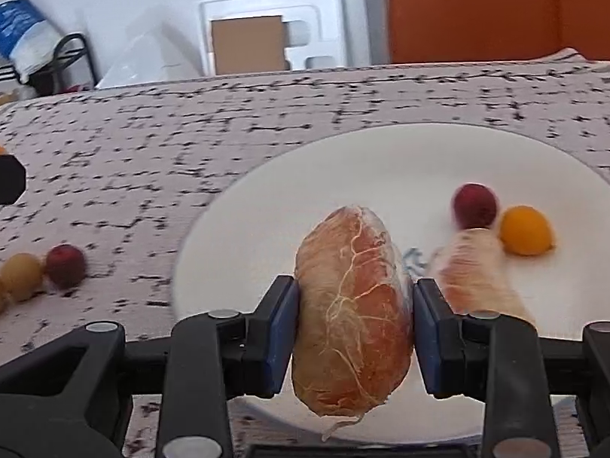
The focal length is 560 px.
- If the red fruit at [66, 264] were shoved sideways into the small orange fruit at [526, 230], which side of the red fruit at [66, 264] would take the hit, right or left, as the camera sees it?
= right
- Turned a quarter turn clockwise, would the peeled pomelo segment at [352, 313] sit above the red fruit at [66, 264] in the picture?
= no
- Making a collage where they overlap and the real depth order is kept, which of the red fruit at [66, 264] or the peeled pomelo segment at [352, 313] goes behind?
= the red fruit
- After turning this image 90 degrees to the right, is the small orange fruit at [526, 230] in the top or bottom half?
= bottom
